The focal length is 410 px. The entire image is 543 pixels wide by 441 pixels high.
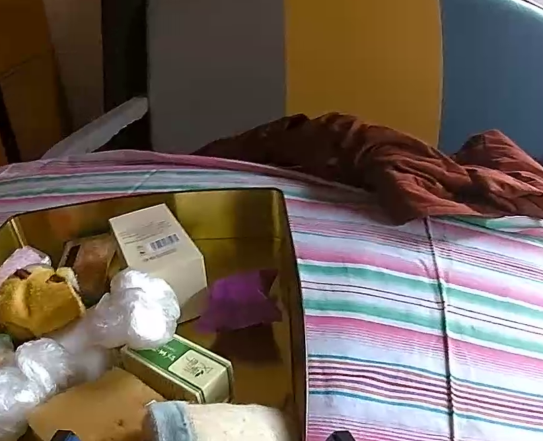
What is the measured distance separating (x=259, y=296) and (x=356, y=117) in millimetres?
331

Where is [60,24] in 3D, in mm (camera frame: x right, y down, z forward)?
(-720, -788, 1259)

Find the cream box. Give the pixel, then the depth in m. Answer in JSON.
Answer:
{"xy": [155, 247], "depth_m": 0.285}

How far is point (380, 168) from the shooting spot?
432mm

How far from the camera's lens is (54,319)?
0.774ft

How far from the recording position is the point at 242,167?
1.730 feet

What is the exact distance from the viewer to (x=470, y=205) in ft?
1.43

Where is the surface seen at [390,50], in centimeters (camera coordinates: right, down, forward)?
(29.2, -42.1, 89.8)

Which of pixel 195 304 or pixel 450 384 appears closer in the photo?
pixel 450 384

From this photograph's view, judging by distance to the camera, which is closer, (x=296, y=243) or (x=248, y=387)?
(x=248, y=387)

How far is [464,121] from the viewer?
906 mm

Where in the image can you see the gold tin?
(297, 340)

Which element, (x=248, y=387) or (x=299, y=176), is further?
(x=299, y=176)

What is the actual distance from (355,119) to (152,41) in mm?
755

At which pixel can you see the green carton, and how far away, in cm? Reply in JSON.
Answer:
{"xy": [181, 373], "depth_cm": 20.4}

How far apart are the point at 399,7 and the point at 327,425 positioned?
3.182 feet

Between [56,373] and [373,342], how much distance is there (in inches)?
8.17

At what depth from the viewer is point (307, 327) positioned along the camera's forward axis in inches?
11.22

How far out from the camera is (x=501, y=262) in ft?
1.23

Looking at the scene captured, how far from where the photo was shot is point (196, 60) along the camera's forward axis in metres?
1.01
